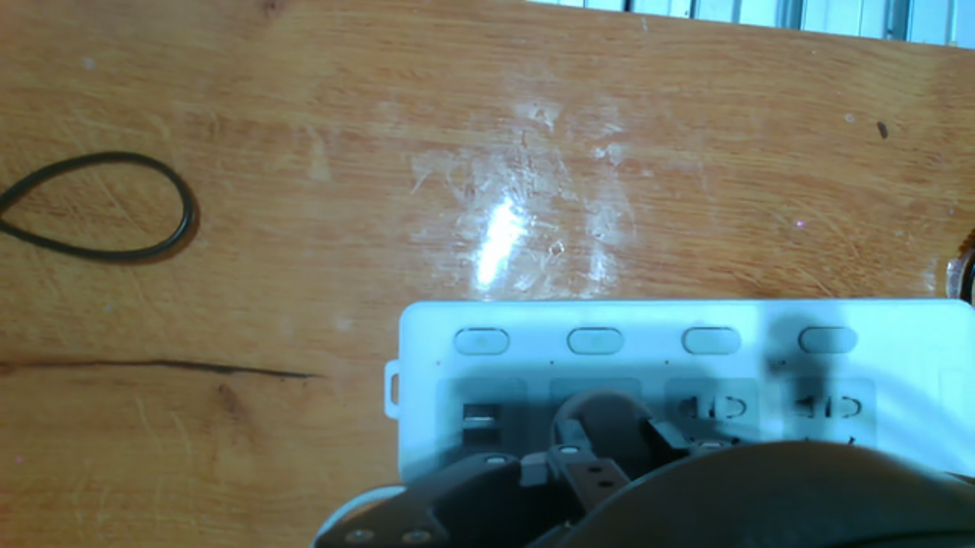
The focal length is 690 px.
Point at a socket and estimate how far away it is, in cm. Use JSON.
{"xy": [831, 404], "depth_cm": 25.2}
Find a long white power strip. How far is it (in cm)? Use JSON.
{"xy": [844, 372], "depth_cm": 25.3}
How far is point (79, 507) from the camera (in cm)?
28.3
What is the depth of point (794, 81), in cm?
29.1
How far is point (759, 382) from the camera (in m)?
0.25
